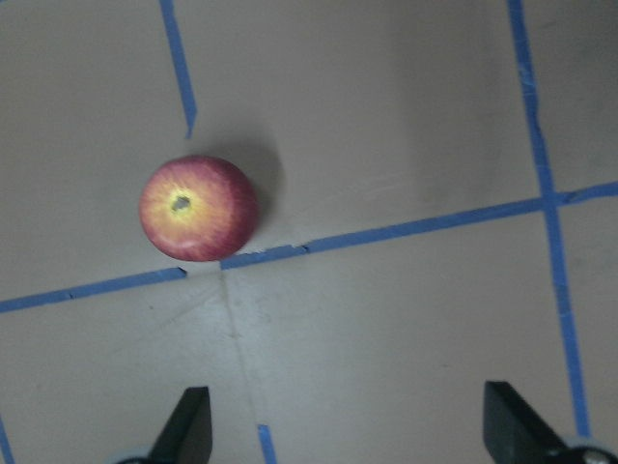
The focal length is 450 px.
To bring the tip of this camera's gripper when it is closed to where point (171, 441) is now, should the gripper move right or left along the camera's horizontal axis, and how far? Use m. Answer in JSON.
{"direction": "left", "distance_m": 0.047}

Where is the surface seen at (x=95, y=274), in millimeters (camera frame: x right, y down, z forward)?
(-176, 34, 366)

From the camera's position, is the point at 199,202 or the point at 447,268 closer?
the point at 199,202

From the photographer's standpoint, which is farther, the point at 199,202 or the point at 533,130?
the point at 533,130

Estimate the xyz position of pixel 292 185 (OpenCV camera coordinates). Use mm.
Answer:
(-14, -35, 339)

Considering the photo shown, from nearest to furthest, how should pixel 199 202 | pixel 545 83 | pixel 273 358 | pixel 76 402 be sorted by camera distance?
pixel 199 202 → pixel 545 83 → pixel 273 358 → pixel 76 402

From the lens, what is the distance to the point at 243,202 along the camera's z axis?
0.976ft

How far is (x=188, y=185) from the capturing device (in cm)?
28.8

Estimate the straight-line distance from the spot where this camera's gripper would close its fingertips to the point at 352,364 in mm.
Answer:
199

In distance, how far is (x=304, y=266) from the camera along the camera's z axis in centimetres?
34.6

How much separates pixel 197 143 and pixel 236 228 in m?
0.089

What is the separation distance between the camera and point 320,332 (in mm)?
352

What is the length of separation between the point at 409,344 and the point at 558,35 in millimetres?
243

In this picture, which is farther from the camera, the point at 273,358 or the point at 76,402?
the point at 76,402

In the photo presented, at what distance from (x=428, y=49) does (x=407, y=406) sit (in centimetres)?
26.7

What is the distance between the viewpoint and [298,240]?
34.4 cm

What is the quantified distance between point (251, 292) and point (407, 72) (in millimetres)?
201

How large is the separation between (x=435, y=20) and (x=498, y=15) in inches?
1.69

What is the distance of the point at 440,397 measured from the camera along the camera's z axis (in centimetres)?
34.8

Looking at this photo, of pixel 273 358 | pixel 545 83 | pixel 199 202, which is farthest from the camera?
pixel 273 358

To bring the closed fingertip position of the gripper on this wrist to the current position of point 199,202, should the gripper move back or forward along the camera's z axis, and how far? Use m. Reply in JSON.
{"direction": "forward", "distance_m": 0.129}

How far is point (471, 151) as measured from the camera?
12.64 inches

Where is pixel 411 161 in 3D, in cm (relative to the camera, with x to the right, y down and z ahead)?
(7.3, -5.1, 32.7)

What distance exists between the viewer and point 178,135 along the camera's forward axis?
343mm

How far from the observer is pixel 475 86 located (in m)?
0.315

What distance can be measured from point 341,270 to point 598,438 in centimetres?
23.4

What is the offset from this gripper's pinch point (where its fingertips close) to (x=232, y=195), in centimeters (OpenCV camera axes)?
(-6.3, -8.1, 13.0)
